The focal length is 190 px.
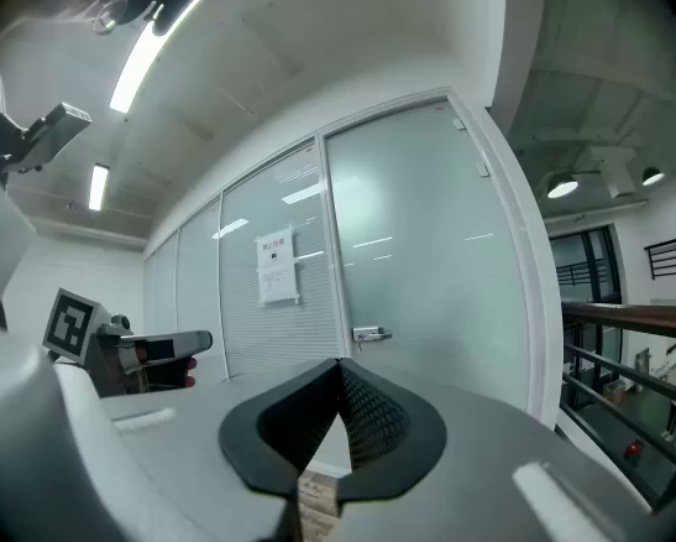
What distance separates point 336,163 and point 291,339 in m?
1.06

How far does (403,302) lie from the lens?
800 mm

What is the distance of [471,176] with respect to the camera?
0.69 meters

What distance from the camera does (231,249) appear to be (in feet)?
4.36

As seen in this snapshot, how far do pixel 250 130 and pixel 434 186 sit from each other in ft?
5.67

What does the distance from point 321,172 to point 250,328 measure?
3.601ft

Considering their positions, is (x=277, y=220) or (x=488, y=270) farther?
(x=277, y=220)

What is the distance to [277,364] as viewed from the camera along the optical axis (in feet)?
3.44

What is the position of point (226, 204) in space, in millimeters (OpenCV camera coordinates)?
(-962, -569, 1437)

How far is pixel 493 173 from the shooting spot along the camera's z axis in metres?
0.62

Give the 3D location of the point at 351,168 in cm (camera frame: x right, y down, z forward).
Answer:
(7.3, -57.5, 97.2)

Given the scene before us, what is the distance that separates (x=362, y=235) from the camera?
914mm

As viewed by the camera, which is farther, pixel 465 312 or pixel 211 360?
pixel 211 360

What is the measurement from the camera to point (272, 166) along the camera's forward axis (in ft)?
4.06

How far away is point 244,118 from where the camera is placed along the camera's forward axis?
1.55 m

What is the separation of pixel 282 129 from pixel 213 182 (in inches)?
37.08

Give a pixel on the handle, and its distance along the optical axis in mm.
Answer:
(371, 332), 850 mm

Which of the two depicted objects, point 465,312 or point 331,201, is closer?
point 465,312
